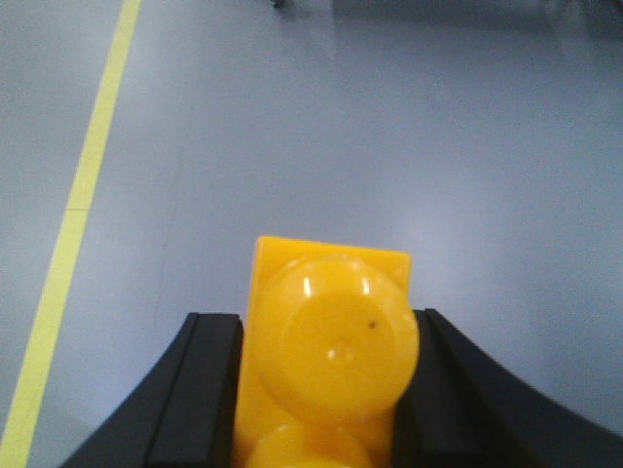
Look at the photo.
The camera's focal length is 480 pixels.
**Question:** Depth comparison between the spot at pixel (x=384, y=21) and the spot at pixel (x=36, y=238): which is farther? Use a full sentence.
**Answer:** Seen from the camera, of the spot at pixel (x=384, y=21) and the spot at pixel (x=36, y=238) the further one is the spot at pixel (x=384, y=21).

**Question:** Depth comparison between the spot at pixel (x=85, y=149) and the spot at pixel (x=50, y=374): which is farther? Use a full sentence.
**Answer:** Seen from the camera, of the spot at pixel (x=85, y=149) and the spot at pixel (x=50, y=374) the further one is the spot at pixel (x=85, y=149).

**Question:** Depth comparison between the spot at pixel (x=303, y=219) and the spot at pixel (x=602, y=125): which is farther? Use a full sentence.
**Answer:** Seen from the camera, of the spot at pixel (x=303, y=219) and the spot at pixel (x=602, y=125) the further one is the spot at pixel (x=602, y=125).

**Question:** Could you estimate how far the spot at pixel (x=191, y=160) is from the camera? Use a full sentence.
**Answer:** The spot at pixel (x=191, y=160) has a depth from the camera of 1.33 m.

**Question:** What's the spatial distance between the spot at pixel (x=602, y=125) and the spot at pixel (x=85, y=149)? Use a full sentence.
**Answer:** Measured in 3D, the distance from the spot at pixel (x=602, y=125) to the spot at pixel (x=85, y=149) is 1.59 m.

